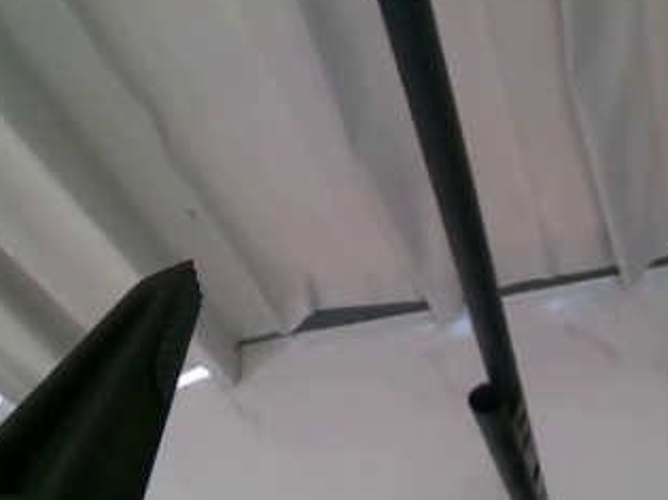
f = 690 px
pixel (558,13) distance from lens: 3.6 feet
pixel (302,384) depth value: 5.0 feet
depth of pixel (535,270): 4.8 feet
